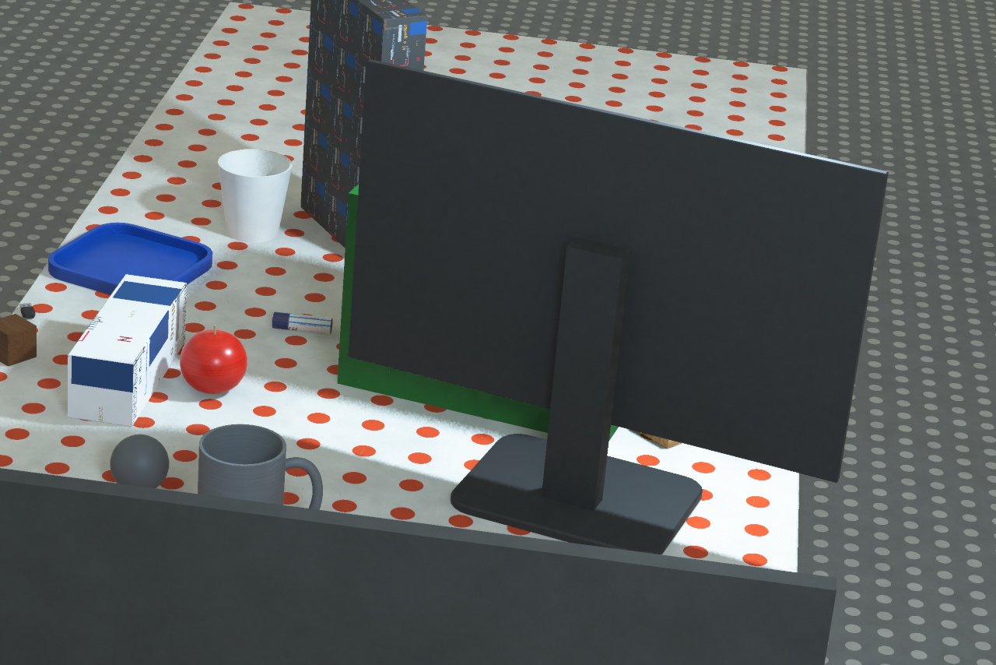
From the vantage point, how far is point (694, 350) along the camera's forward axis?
2366mm

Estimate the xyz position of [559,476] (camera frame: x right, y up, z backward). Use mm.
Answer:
(60, -140, -2445)

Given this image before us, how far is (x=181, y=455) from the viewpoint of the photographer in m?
2.497

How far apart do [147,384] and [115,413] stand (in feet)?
0.189

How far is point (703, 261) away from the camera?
232.7 cm

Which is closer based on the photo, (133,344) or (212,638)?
(212,638)

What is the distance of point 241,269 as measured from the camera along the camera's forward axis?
2907 millimetres

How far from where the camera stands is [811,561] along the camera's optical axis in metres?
4.071

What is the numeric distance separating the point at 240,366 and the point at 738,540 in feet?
1.816

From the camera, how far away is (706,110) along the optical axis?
3504 millimetres

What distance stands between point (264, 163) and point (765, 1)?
12.791ft

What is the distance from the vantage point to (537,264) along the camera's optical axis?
2394 mm

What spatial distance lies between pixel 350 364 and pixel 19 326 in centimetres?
35.1

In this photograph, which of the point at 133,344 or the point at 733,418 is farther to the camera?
the point at 133,344

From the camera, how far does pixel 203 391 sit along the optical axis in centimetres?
260.5

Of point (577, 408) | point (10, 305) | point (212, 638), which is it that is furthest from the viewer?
point (10, 305)

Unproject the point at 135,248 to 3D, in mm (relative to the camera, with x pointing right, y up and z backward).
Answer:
(-423, 98, -2926)
